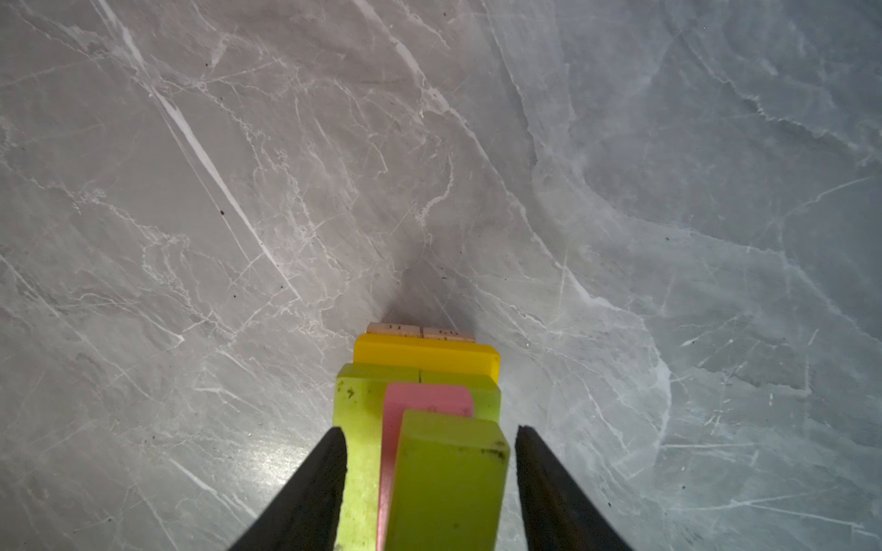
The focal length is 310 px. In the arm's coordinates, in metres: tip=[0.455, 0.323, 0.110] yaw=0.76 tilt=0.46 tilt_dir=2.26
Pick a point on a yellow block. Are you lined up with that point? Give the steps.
Yellow block: at (448, 357)
Where the gripper would land: (427, 443)
Error right in the image ~ 0.010 m
Error up in the image ~ 0.016 m
Image right, in the arm's axes = (cos(yaw), sin(yaw)) = (cos(0.76), sin(0.76)) = (0.725, 0.689)
Image up, in the arm's axes = (-sin(yaw), cos(yaw)) = (-0.689, 0.725)
Move = error right * image right + error up * image up = 0.010 * (0.725, 0.689) + 0.016 * (-0.689, 0.725) = (-0.004, 0.018) m
Goal = tip + move = (0.455, 0.323) + (-0.004, 0.018) = (0.451, 0.341) m
Length of the move = sqrt((-0.004)**2 + 0.018**2) = 0.018 m
Lined up (within 0.02 m)? 0.018 < 0.02, so yes
